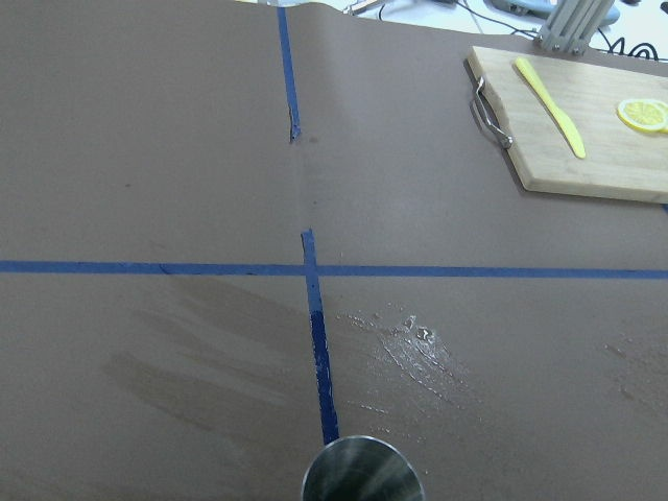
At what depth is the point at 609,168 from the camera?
0.516m

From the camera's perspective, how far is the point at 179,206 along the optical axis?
394 millimetres

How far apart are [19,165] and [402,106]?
1.225ft

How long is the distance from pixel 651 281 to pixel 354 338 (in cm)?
30.0

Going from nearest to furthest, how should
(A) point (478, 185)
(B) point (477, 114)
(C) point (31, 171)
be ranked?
(C) point (31, 171) → (A) point (478, 185) → (B) point (477, 114)

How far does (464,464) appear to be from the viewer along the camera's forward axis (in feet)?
1.027

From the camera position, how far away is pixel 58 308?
32.2cm

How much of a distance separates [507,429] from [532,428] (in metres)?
0.020

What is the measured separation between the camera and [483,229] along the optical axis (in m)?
0.449

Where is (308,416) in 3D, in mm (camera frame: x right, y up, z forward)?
(-17, -105, 312)

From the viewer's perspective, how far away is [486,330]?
0.381m

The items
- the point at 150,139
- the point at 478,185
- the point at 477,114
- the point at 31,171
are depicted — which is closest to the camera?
the point at 31,171

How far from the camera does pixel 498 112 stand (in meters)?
0.549

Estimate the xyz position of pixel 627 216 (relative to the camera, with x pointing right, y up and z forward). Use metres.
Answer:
(0.304, 0.038, 0.502)

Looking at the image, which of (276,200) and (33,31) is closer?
(276,200)

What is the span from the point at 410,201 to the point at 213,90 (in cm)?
23.0

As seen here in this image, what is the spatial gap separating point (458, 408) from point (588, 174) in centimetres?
30.7

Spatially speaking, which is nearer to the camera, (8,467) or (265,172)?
(8,467)

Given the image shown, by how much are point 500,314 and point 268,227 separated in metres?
0.202

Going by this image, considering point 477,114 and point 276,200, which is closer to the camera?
point 276,200

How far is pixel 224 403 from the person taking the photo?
0.307 metres

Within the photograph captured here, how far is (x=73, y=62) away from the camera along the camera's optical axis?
476 mm

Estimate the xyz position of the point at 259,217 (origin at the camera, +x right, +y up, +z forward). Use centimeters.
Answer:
(-6.3, 3.0, 40.4)
